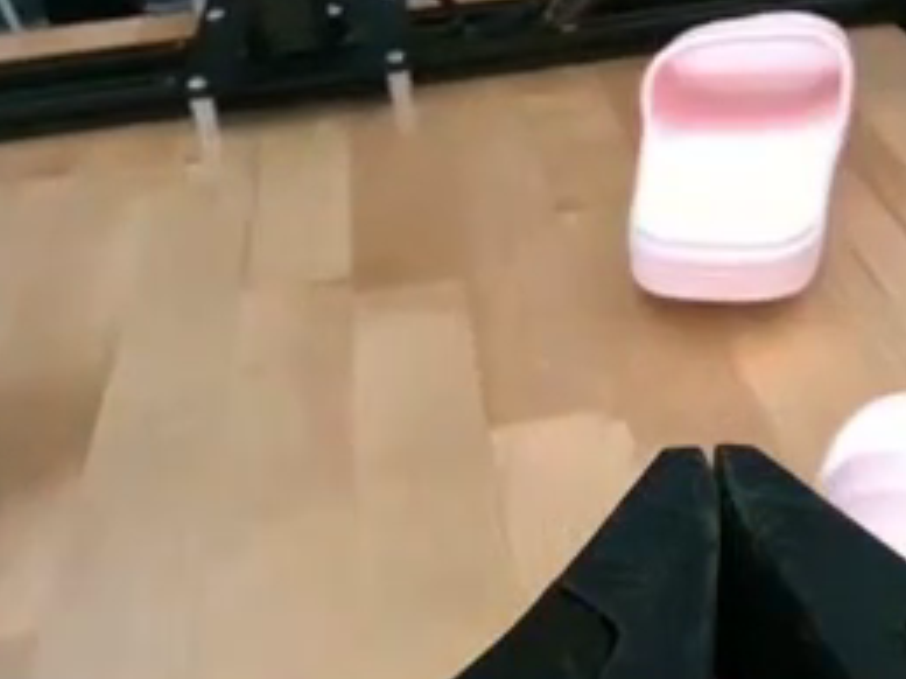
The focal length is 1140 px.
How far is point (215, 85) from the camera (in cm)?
61.2
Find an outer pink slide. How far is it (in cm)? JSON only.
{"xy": [750, 82], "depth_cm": 53.2}
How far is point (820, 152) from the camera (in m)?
0.493
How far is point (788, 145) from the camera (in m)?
0.501
